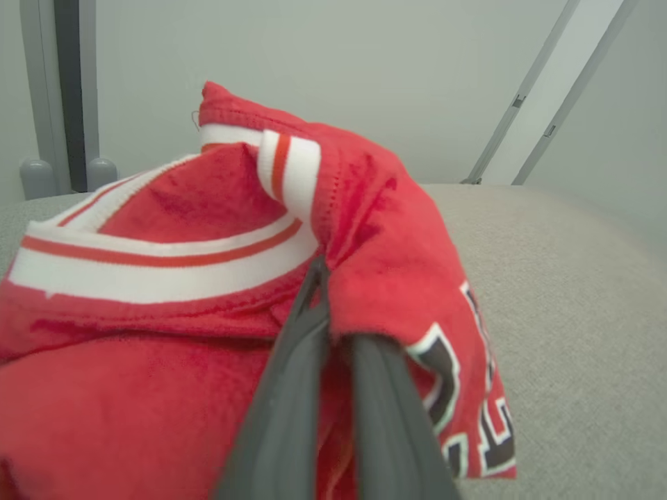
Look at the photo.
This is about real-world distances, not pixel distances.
- point (362, 109) ↔ point (8, 78) distance: 0.567 m
- point (8, 78) depth (from camera): 0.388 m
- point (371, 131)-to-point (565, 142) depth gap: 0.135 m
- point (620, 189) camera distance: 0.764 m
- distance camera to point (362, 109): 0.721 m
